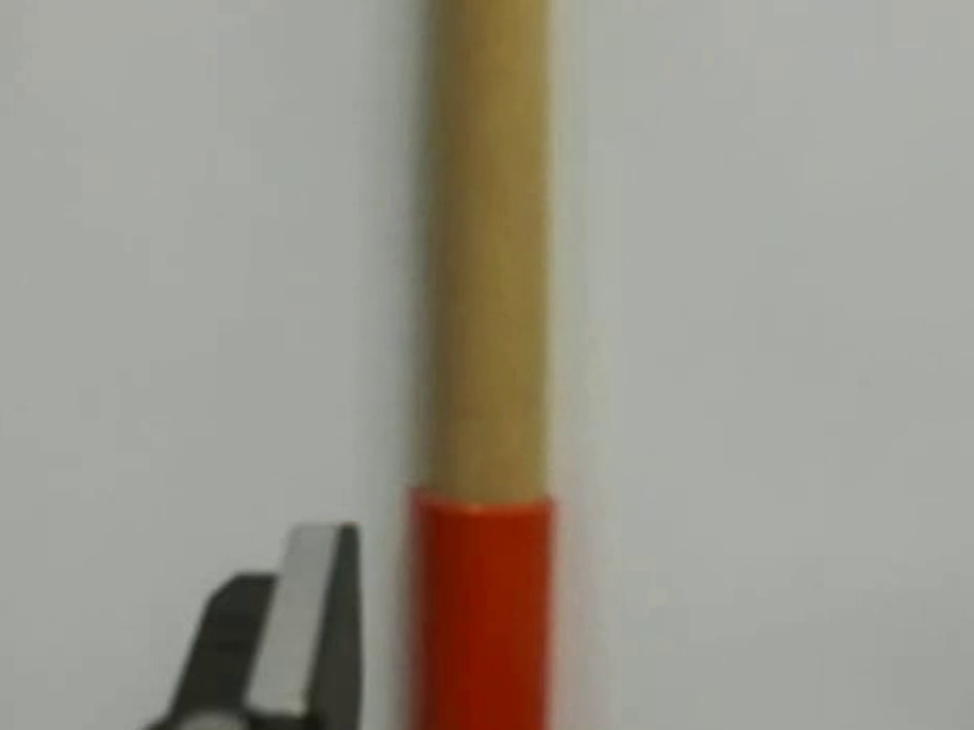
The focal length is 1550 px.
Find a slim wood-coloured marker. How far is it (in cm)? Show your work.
Position in the image: (490, 152)
Endpoints: (425, 250), (551, 253)
Apparent span = √((551 − 425)² + (253 − 250)²) = 126 px
Actual span ≈ 1.5 cm
Depth = focal length × actual span ÷ apparent span = 1550 × 1.5 ÷ 126 = 18.5 cm
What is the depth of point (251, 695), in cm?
12.6
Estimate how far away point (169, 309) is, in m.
0.196
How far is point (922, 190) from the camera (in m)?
0.180
